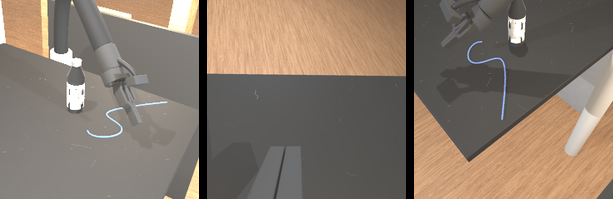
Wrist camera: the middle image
Any idea how far the surface at (333,19) is from the surface at (227,64)?
About 1.3 m.

Please estimate how far the surface at (328,7) lies from the surface at (366,171).
About 2.3 m.

Quick one: depth of the surface at (367,61)?
About 1.8 m.

I'm trying to tell which is farther from the camera, the surface at (333,19) or the surface at (227,64).
The surface at (333,19).

